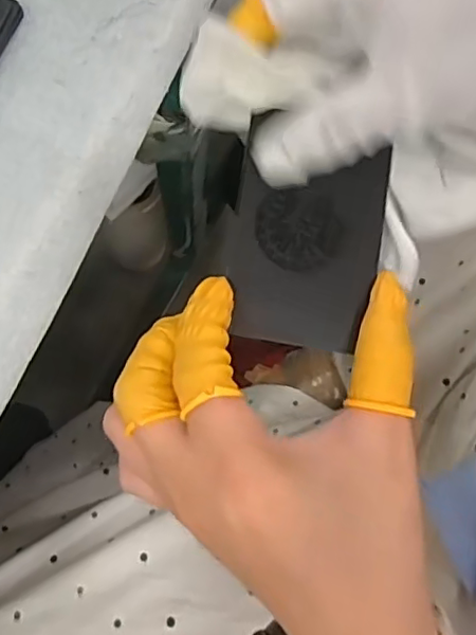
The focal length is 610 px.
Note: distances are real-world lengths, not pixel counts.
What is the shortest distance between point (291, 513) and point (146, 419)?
0.053 meters

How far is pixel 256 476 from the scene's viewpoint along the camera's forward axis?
7.34 inches

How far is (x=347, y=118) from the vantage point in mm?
211

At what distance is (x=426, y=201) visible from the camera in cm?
22.5

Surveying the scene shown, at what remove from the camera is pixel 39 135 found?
26.4 cm

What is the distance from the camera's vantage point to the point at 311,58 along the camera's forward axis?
8.11 inches

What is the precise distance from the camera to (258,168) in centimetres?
22.0

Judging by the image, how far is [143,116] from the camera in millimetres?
273

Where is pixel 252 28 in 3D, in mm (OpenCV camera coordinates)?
(5, -101, 200)

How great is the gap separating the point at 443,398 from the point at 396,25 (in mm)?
247

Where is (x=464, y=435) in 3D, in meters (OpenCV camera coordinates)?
(0.120, 0.059, 0.363)

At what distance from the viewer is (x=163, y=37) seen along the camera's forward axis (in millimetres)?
275

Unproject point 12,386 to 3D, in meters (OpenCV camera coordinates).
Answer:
(-0.098, 0.028, 0.262)

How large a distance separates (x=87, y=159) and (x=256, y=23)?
0.349ft

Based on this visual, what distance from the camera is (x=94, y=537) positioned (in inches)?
16.12
